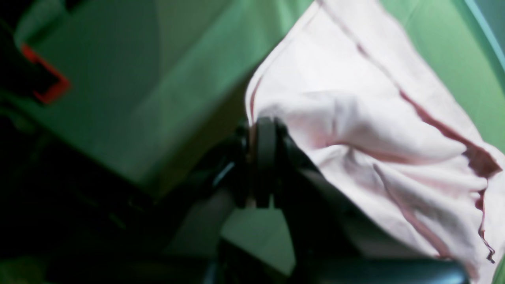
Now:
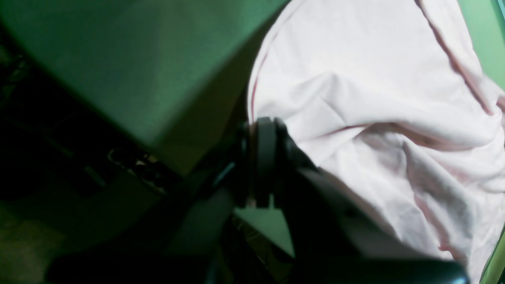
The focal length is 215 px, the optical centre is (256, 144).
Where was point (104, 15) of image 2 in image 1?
[122, 110]
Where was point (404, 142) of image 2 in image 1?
[376, 163]
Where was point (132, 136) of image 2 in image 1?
[147, 191]
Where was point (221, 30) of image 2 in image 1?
[205, 102]
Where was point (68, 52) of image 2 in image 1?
[100, 139]
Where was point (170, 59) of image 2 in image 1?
[170, 131]
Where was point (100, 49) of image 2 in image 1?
[121, 133]
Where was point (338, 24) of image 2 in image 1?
[297, 79]
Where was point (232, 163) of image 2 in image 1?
on the gripper
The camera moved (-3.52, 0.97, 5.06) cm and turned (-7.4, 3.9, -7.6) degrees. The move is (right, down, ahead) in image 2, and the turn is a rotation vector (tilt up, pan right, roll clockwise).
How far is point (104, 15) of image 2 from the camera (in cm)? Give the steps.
In image 1: (122, 110)
Lens distortion: small
With the camera's turn undone = (122, 110) rotated by (7.4, -3.9, 7.6) degrees = (104, 58)
Disparity in y = 58 - 15 = 43 px
Pixels from centre = 58 - 144 = -86 px
Depth = (focal length * move down - pixels from centre * move ahead) / disparity = (215 * 0.97 - (-86) * 5.06) / 43 = (208.55 - (-435.16)) / 43 = 643.71 / 43 = 15.0 cm
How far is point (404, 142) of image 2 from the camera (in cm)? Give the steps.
In image 1: (376, 163)
Lens distortion: small
With the camera's turn undone = (376, 163) rotated by (7.4, -3.9, 7.6) degrees = (355, 149)
Disparity in x = 355 - 404 = -49 px
Pixels from centre = 355 - 256 = 99 px
Depth = (focal length * move right - pixels from centre * move ahead) / disparity = (215 * (-3.52) - 99 * 5.06) / (-49) = (-756.8 - 500.94) / (-49) = -1257.74 / (-49) = 25.7 cm
